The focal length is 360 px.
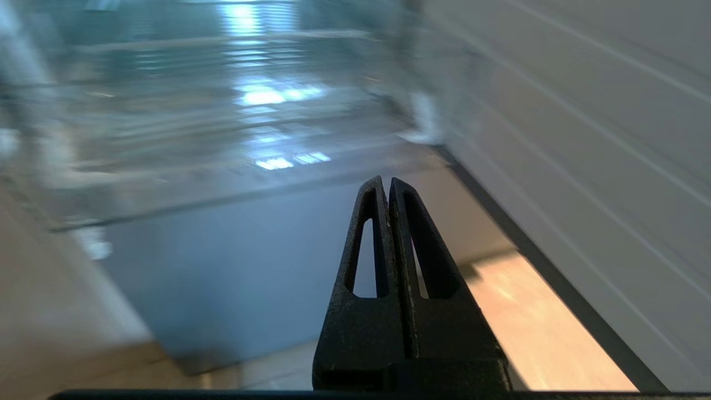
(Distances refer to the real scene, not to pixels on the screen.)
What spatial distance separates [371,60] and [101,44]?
1.502 feet

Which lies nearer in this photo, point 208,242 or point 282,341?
point 208,242

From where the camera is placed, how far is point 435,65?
626 millimetres

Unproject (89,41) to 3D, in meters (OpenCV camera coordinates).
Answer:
(-0.422, -0.248, 0.567)

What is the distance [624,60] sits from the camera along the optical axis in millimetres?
313

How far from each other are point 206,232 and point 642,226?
0.739 metres

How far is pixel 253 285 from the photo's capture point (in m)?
0.961

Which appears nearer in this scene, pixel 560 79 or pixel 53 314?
pixel 560 79

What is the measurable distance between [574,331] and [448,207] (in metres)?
0.726

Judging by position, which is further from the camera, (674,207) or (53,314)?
(53,314)

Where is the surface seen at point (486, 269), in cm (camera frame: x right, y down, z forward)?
(51.1, 27.7, 140.7)

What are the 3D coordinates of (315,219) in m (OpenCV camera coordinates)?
(-0.096, 0.048, 0.839)

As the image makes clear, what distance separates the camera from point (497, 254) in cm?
139.8

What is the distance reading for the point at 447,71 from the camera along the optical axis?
0.593m

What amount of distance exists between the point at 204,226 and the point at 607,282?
70.4 cm

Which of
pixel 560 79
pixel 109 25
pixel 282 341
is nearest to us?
pixel 560 79

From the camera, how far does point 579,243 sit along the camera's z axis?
0.393 meters

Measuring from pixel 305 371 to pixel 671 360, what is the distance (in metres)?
0.993

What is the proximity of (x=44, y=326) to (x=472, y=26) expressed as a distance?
4.250 feet

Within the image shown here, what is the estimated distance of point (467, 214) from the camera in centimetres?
111.4

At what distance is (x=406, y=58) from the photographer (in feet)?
2.350

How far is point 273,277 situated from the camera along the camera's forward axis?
0.961 metres

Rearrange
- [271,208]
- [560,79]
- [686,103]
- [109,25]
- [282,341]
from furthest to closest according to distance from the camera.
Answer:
[282,341], [271,208], [109,25], [560,79], [686,103]
